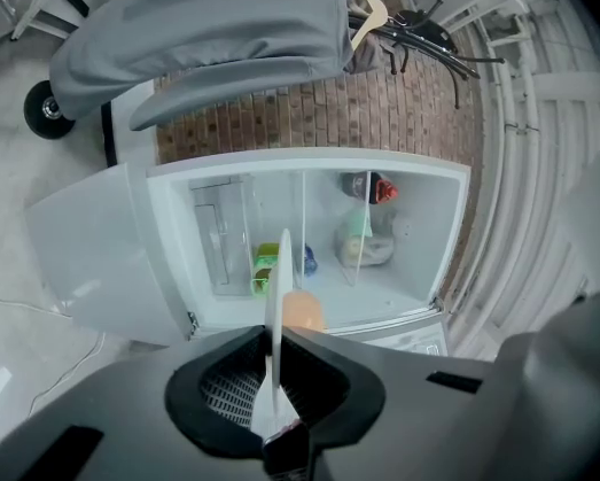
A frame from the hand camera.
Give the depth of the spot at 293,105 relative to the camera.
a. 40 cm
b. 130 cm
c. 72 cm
c. 72 cm
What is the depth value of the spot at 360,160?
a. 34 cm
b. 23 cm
a. 34 cm
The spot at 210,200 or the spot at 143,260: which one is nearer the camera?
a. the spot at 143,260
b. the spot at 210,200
a. the spot at 143,260
